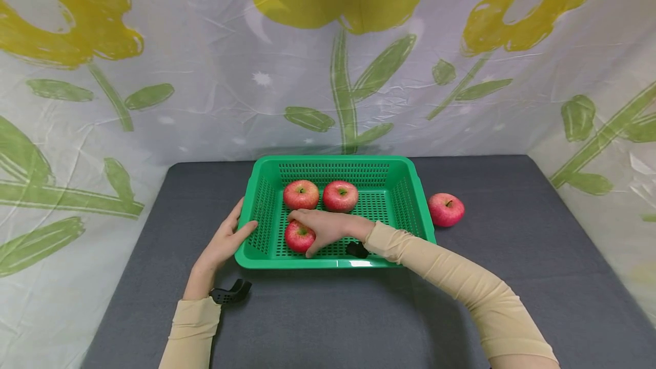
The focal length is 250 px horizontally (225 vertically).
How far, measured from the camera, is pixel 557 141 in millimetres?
607

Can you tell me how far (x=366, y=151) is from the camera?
65.1cm

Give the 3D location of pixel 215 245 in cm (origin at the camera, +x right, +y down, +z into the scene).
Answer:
(-18.8, 10.7, 39.5)

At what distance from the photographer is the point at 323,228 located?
420 millimetres

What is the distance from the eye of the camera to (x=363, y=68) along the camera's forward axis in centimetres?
41.1

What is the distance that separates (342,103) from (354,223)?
0.849 feet

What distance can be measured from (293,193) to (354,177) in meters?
0.158

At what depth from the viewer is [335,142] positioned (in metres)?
0.611

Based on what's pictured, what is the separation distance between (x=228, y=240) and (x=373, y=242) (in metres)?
0.234

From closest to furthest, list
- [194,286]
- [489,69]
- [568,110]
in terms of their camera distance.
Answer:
1. [194,286]
2. [489,69]
3. [568,110]

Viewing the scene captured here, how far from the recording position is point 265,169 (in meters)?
0.535

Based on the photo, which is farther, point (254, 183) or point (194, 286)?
point (254, 183)

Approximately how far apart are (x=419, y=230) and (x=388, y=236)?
0.121 m

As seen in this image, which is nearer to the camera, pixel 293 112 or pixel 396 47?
pixel 396 47

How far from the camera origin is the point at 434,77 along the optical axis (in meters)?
0.443

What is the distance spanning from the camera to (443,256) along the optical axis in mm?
342

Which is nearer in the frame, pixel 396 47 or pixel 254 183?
pixel 396 47

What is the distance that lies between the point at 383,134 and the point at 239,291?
463mm

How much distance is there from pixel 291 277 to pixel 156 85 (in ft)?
1.482

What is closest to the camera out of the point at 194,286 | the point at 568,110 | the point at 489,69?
the point at 194,286

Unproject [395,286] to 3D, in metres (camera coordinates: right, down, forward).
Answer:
(0.122, 0.221, 0.484)

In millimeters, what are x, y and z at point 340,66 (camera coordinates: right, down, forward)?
(11, -214, 401)

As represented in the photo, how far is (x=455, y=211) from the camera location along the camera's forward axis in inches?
20.37
